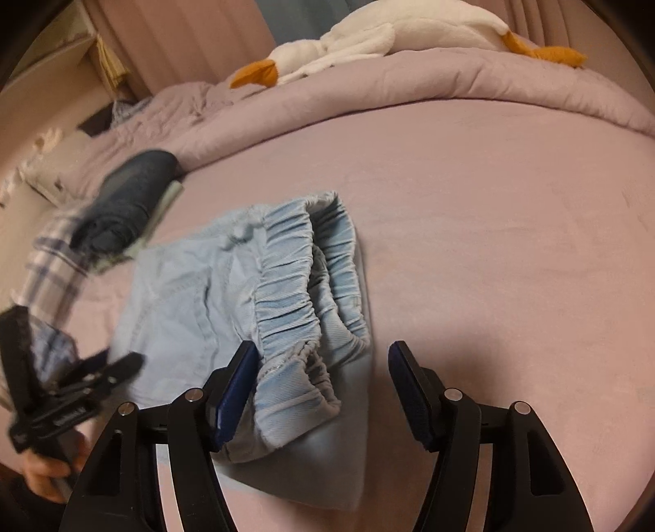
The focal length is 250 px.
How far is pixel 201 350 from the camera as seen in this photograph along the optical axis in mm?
149

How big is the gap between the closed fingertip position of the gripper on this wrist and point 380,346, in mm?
28

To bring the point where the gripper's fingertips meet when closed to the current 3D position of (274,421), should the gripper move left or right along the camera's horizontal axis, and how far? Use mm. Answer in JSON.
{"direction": "left", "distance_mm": 22}

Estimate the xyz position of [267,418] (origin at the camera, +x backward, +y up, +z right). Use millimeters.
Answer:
(-86, -53, -23)

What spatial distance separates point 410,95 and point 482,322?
0.344 meters

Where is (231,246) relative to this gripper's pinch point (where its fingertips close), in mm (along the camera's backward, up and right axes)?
(-33, 59, -66)

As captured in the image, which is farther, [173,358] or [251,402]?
[173,358]

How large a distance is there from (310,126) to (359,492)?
43.5cm

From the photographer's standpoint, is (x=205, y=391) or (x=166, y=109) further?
(x=166, y=109)

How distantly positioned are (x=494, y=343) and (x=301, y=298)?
0.101m

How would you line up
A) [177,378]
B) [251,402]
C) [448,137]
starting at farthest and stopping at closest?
1. [448,137]
2. [177,378]
3. [251,402]

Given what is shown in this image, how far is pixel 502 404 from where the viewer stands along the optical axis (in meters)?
0.089

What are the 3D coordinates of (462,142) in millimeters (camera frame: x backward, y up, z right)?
(-209, 146, 143)

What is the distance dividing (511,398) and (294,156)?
333mm

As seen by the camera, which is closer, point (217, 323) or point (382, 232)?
point (217, 323)

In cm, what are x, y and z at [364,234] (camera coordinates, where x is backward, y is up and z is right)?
(-18.2, 3.4, 2.7)

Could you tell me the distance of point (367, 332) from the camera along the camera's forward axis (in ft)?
0.422

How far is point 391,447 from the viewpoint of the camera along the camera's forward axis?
0.319 ft

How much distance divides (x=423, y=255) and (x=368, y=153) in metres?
0.155

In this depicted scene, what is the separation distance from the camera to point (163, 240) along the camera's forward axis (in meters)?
0.309

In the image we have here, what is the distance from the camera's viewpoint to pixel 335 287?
0.139 metres

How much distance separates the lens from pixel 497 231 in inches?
5.61

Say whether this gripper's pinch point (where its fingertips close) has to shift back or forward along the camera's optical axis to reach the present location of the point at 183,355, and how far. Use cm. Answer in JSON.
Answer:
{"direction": "forward", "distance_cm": 2.3}

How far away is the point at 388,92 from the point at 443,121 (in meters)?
0.105

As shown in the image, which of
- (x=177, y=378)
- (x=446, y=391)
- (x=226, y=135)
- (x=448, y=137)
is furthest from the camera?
(x=226, y=135)

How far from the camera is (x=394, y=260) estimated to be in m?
0.158

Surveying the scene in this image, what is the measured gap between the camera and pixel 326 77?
312mm
